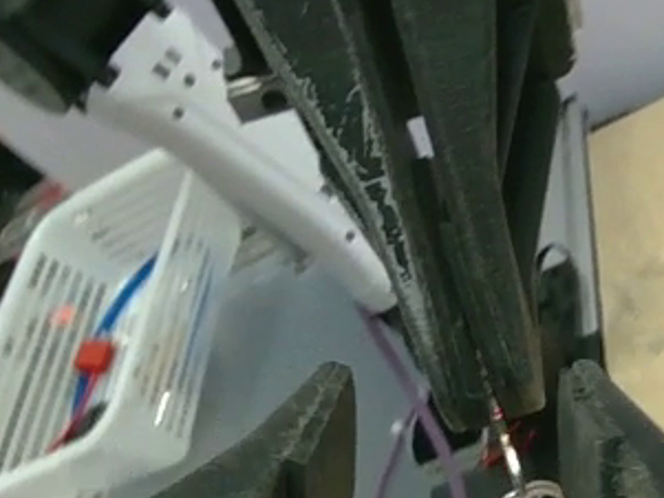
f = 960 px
Query: I want to know how far point x=473, y=208 is from the camera.
Result: That's 15.5 centimetres.
Query: I want to know how far point x=499, y=344 is from the camera.
Result: That's 15.6 centimetres.
Query: I want to know how far point x=316, y=104 is from the camera.
Result: That's 15.8 centimetres.
Query: I want to know how far point x=274, y=285 is from the camera.
Result: That's 94.5 centimetres.
Query: I want to know how far point x=296, y=62 is from the camera.
Result: That's 15.8 centimetres.
